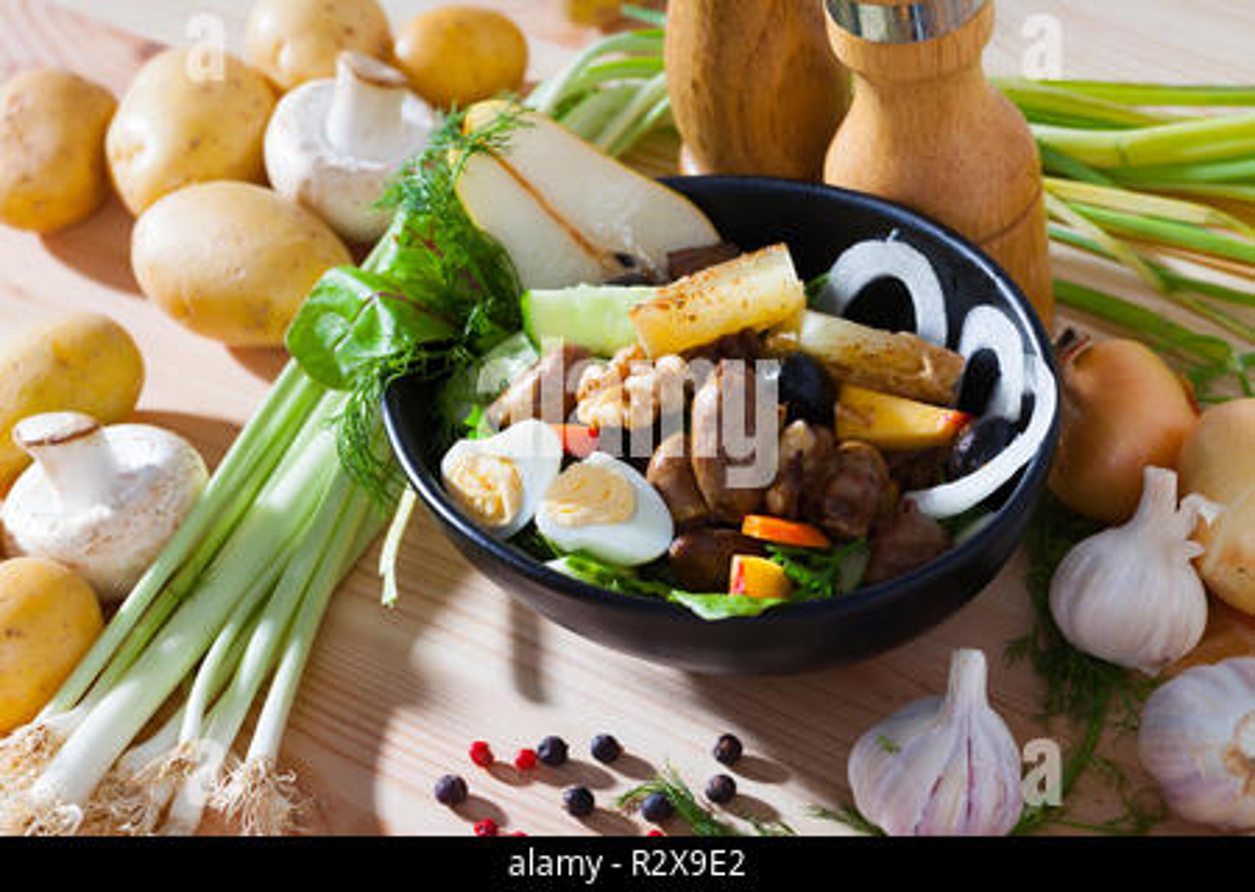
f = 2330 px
- Quick one: depth of the spot at 693,419?
- ~0.648m
- What's the camera's distance to the yellow onion seen at 1116,425?
- ~0.687m
- Looking at this photo, what's the depth of the pear slice seen at 589,199?
- ~0.714m
- Let me know the depth of the raw potato seen at 232,260.
- ~0.766m
- Depth of the fresh dill sprig seen at 416,294 from the viewer?
- ~0.708m
- Which one is deeper in the image, the white mushroom seen at 347,143 or the spot at 316,670?
- the white mushroom seen at 347,143
- Find the distance between the spot at 1080,372 and the camera.
- ~0.704m
- I'd like the distance from the camera to the spot at 310,405.
- ~0.757m
